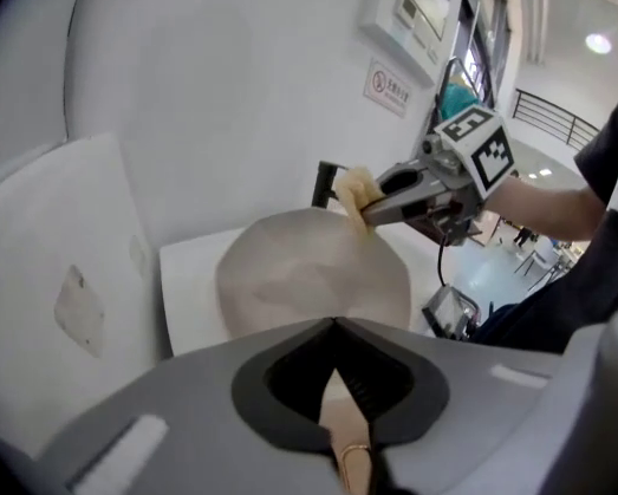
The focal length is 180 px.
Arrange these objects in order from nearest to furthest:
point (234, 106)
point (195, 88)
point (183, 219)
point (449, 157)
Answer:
point (449, 157) → point (195, 88) → point (234, 106) → point (183, 219)

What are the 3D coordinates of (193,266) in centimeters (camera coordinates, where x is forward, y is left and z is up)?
(30.6, 21.4, -3.7)

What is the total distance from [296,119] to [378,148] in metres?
0.34

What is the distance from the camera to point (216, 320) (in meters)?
0.25

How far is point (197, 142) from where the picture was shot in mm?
274

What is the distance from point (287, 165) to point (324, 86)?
213mm

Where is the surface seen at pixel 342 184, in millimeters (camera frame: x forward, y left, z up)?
(177, -34, 66)

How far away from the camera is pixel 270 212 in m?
0.46

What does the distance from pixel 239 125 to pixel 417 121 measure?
71.3 centimetres

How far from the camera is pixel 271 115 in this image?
1.034 feet

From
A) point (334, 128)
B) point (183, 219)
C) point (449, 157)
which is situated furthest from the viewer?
point (334, 128)

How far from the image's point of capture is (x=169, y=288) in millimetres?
263

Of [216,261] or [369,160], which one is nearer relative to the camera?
[216,261]

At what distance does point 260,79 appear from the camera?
257mm

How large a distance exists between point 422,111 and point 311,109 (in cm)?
56.3

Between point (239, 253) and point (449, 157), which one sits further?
point (239, 253)

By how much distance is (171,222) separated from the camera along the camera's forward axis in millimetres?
327

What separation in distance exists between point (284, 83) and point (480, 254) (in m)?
3.27

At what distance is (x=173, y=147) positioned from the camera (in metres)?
0.25

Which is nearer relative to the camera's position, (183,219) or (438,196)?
(438,196)

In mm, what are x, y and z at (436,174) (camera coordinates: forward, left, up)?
(161, -142, 81)

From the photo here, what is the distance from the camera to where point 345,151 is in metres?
0.48
